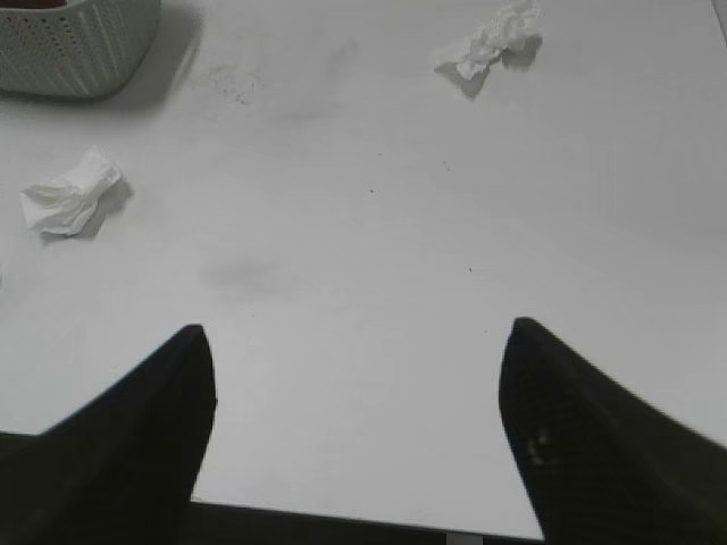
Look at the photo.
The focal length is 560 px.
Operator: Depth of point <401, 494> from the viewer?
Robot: 28.7 cm
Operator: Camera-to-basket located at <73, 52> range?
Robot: 38.8 cm
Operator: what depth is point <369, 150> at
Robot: 41.0 cm
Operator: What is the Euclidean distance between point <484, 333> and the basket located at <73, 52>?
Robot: 33.5 cm
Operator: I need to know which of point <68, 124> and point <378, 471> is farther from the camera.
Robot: point <68, 124>
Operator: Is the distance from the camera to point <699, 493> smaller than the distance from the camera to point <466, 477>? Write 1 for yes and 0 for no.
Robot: 1
